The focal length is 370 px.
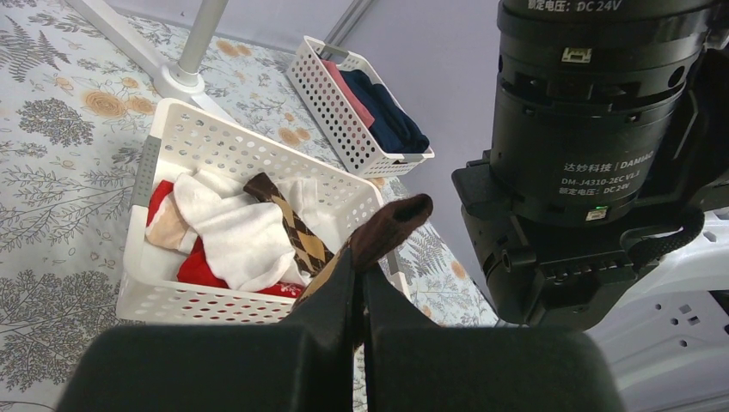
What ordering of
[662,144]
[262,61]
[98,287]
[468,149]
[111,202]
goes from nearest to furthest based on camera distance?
[662,144] → [98,287] → [111,202] → [262,61] → [468,149]

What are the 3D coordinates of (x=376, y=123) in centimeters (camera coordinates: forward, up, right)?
(75.1, 17.6, 2.1)

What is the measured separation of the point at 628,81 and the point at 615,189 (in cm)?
4.0

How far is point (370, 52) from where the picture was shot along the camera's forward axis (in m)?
0.88

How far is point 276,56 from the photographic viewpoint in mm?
761

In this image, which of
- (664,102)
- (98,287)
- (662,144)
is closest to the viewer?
(664,102)

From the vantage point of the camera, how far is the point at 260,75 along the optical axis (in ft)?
2.21

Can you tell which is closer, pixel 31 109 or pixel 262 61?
pixel 31 109

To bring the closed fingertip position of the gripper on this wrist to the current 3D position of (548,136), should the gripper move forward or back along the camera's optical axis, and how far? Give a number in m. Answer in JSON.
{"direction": "back", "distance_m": 0.029}

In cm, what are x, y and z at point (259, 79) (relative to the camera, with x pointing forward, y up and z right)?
(66.5, 23.6, -19.4)

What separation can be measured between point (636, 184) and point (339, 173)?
0.40m

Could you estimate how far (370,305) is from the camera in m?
0.09

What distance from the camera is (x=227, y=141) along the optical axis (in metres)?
0.42

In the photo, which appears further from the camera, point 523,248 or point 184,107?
point 184,107

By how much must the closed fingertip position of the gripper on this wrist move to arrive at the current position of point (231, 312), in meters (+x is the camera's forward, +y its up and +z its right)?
(0.175, -0.071, -0.117)

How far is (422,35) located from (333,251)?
1.798 feet

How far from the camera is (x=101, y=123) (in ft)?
1.31

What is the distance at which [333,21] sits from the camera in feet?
2.84

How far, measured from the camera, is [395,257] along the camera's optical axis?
0.47 meters

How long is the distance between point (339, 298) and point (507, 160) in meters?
0.09

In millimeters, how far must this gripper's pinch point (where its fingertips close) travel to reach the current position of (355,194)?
395

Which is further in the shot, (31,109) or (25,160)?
(31,109)

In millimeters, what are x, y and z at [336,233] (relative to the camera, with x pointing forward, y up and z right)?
(552, -34, -45)

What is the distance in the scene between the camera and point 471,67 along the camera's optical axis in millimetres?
764

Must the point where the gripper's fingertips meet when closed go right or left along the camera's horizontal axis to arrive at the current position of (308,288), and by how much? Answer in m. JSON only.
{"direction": "left", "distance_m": 0.032}

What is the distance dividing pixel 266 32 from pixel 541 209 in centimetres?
78.0

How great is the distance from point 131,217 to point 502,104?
0.27 meters
